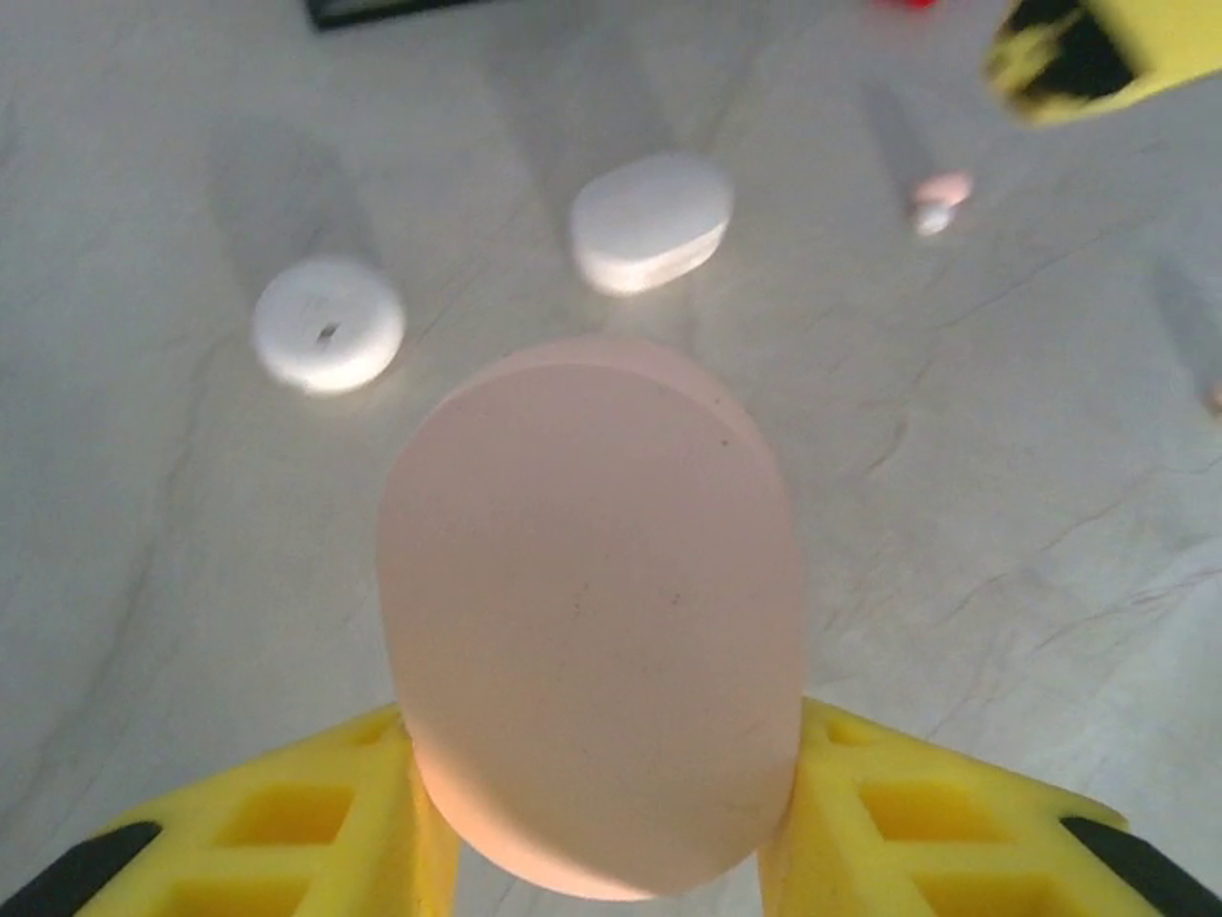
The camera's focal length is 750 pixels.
Measure the width of the white charging case at (652, 220) from the image. Measure in centimetres. A rough figure will do. Don't use digits. Answer: Four centimetres.
How long do you think the white charging case at (652, 220) is, in centimetres? A rough figure will do. Don't use digits. Answer: Six centimetres.
Could you figure out which of the white charging case at (652, 220) and the pale pink pebble-shaped charging case at (592, 562) is farther away? Answer: The white charging case.
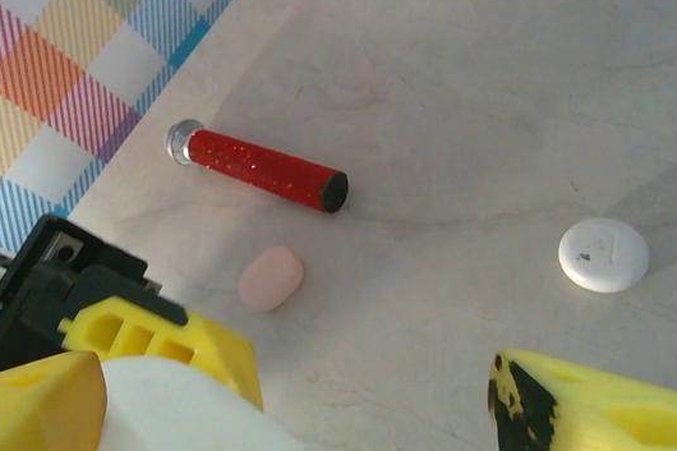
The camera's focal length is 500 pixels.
Measure the width of the red tube at (295, 179) from the image. Measure in centimetres. A rough figure will do. Don't use digits. Answer: Four centimetres.
